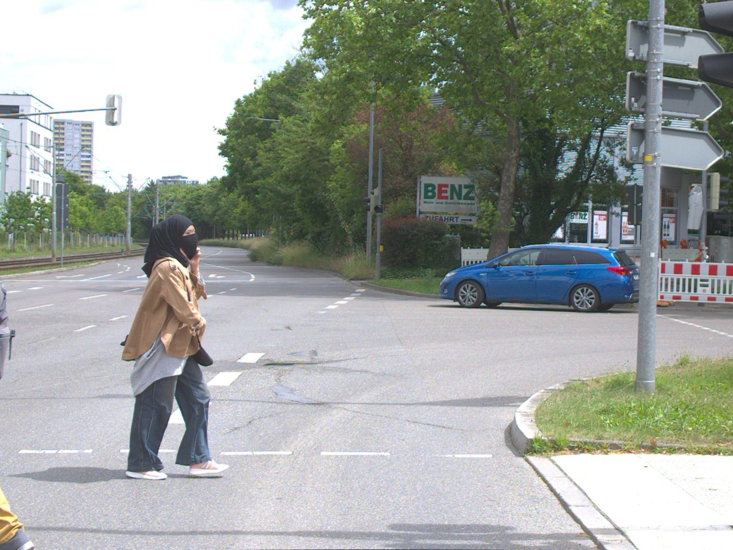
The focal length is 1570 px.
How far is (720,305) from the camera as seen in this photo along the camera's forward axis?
37329 mm

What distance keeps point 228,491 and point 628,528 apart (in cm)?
265

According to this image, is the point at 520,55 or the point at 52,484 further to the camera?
the point at 520,55

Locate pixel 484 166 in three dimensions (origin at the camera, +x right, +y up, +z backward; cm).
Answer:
(402, 365, -5327)

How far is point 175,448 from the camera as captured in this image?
992 centimetres

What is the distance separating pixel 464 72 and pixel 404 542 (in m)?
43.7

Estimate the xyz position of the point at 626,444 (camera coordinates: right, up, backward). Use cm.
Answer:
(185, -120, -1115)

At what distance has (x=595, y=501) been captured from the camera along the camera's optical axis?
29.9ft

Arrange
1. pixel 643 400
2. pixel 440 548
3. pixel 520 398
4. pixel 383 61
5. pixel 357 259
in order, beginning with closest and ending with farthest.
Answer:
pixel 440 548 → pixel 643 400 → pixel 520 398 → pixel 383 61 → pixel 357 259

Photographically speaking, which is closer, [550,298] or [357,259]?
[550,298]

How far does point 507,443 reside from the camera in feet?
39.3

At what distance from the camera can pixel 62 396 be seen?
14688 millimetres

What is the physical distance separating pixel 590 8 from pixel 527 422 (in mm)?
27515

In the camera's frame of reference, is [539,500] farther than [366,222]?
No

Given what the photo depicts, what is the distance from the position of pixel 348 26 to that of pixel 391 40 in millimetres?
1278

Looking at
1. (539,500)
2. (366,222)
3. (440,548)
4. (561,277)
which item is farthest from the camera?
(366,222)

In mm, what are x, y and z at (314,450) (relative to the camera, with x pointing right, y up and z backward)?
(-378, -1264, -11380)

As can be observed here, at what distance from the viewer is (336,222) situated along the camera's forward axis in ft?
246

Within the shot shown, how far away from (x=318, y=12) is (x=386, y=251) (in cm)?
1216

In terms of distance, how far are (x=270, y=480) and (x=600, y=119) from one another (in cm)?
3478

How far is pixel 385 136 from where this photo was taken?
57614mm

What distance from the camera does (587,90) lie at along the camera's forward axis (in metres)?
43.3

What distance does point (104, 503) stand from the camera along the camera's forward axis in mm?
9252
